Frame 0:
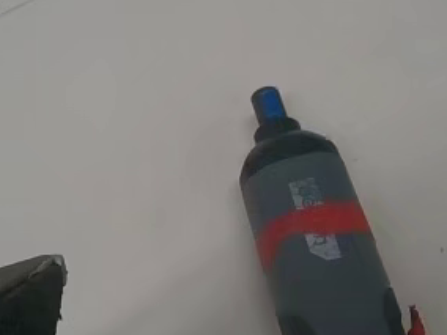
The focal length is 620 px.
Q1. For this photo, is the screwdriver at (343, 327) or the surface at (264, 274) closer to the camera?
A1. the screwdriver at (343, 327)

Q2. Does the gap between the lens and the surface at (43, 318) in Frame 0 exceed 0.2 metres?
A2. no

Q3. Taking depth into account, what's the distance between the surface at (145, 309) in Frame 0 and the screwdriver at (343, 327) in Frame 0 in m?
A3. 0.064 metres

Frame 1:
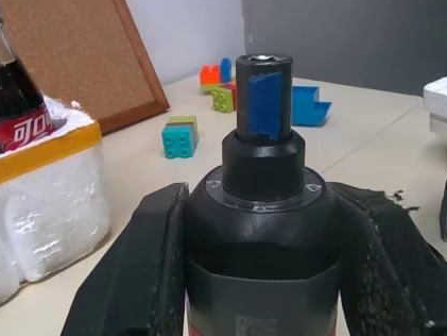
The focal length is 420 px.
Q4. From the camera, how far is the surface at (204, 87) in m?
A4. 0.662 metres

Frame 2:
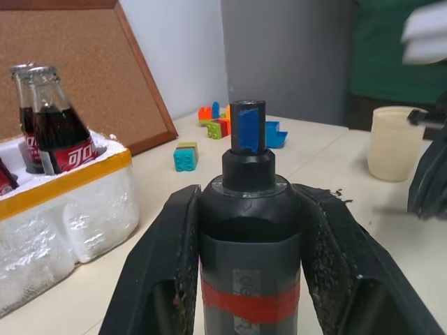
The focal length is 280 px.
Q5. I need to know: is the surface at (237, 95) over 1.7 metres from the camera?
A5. no

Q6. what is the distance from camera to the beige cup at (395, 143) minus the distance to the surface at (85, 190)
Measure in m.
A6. 0.088 metres

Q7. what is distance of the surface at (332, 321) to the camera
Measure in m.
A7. 0.067 metres

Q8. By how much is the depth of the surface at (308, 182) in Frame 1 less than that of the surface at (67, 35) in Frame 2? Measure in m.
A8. 0.385 metres

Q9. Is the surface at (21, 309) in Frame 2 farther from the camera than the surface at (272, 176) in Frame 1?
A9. yes

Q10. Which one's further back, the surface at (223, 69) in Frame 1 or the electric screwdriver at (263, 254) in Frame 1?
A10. the surface at (223, 69) in Frame 1

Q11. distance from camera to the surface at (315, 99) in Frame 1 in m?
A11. 0.509 metres

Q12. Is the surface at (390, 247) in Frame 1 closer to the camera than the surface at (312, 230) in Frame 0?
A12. yes

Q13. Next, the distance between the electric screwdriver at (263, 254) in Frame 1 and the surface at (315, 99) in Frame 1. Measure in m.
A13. 0.455 metres

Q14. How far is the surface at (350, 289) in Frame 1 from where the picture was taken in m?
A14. 0.083 metres

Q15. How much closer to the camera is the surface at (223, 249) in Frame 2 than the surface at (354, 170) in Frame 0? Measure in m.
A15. 0.134 metres

